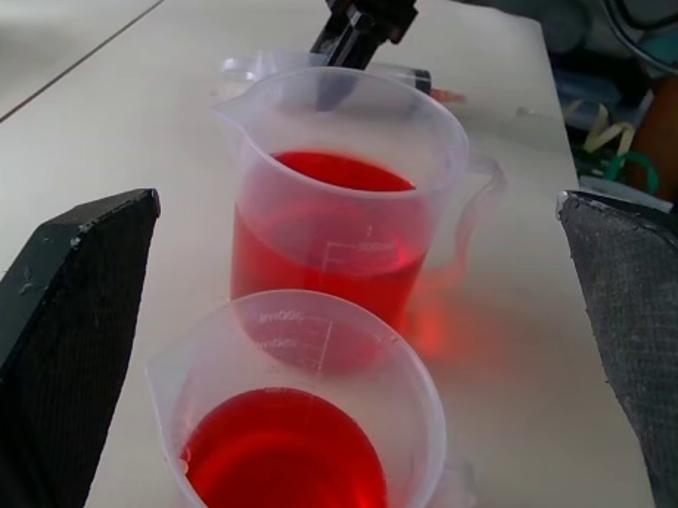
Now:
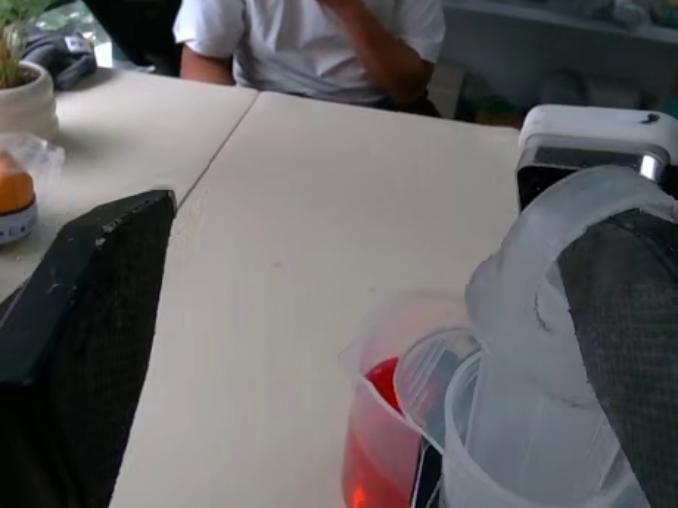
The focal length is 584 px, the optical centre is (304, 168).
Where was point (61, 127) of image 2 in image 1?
out of view
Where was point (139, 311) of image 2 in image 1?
on the gripper
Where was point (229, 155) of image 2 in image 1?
out of view
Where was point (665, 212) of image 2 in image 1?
on the gripper
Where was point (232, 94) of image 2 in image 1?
out of view
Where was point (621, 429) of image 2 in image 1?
on the gripper
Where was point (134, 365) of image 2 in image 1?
on the gripper
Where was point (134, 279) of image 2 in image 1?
on the gripper
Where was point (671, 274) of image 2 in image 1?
on the gripper
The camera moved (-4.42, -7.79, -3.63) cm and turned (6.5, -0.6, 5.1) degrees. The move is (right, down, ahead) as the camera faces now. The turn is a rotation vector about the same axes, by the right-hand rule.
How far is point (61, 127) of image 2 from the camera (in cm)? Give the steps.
Same point in image 1: out of view, so can't triangulate
Estimated depth ≈ 64.0 cm
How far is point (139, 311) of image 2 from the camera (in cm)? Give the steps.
Same point in image 1: it moves with the camera, so can't triangulate
Estimated depth ≈ 8.4 cm
